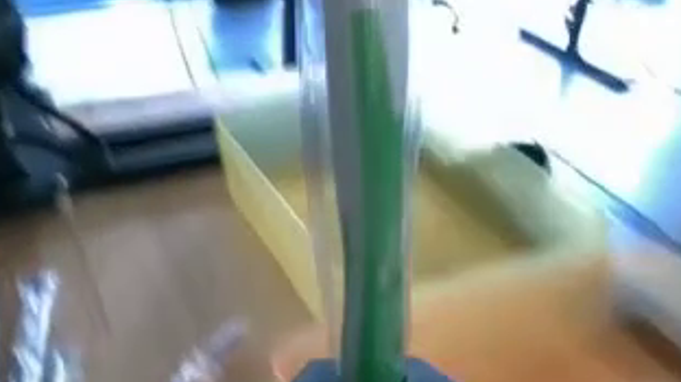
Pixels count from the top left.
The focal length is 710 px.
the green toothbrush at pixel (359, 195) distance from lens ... 0.08 m
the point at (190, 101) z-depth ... 0.69 m
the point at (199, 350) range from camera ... 0.41 m
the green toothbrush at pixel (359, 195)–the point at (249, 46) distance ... 3.14 m
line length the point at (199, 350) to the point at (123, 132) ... 0.27 m
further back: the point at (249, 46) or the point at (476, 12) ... the point at (476, 12)
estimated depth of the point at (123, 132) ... 0.62 m
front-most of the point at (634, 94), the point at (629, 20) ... the point at (634, 94)
